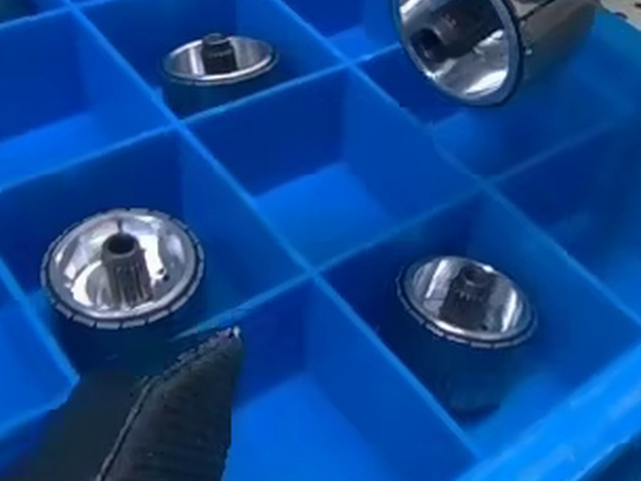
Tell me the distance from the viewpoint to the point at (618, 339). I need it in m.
0.189 metres
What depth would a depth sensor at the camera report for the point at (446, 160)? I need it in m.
0.218 metres
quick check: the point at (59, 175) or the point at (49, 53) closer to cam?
the point at (59, 175)
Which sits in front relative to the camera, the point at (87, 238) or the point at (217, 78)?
the point at (87, 238)
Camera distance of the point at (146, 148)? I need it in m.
0.214 metres
